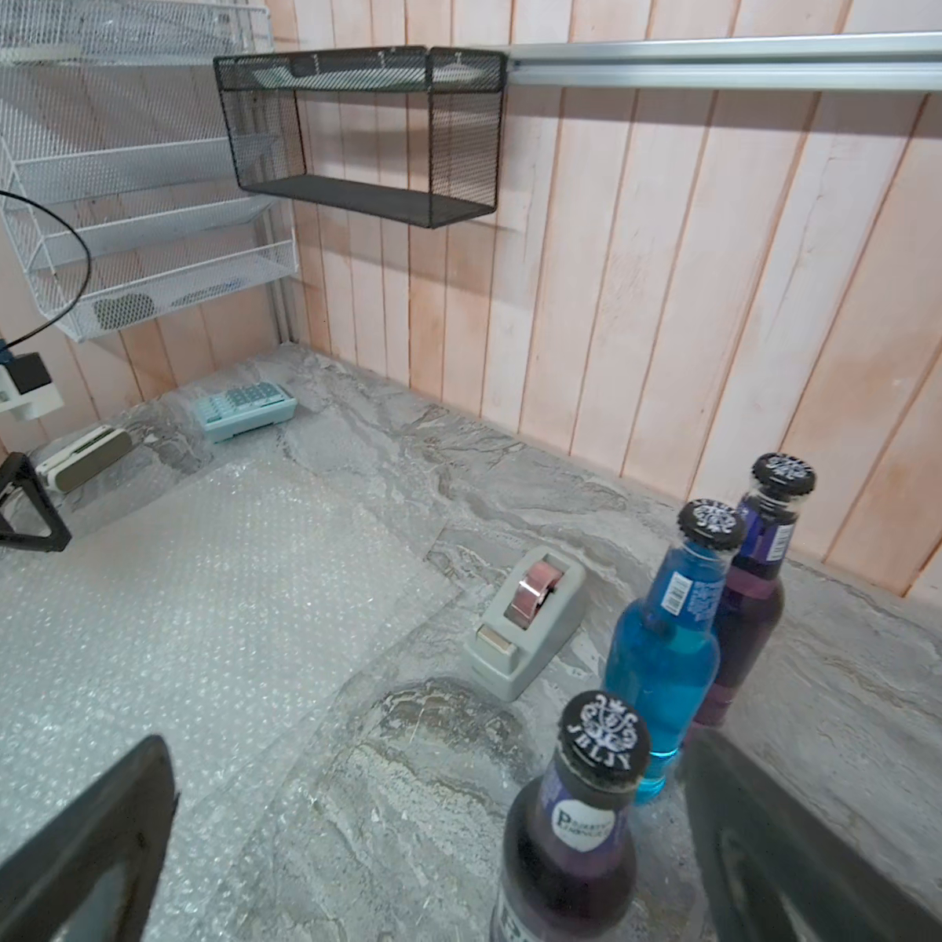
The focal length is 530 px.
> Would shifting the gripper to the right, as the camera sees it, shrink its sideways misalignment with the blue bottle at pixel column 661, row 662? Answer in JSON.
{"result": "yes"}
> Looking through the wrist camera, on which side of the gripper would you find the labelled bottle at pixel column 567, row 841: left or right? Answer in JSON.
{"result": "right"}
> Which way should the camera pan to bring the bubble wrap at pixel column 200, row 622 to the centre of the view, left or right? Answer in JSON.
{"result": "left"}
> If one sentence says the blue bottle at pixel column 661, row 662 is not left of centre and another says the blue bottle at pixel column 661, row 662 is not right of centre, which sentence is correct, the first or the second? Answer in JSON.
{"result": "the first"}
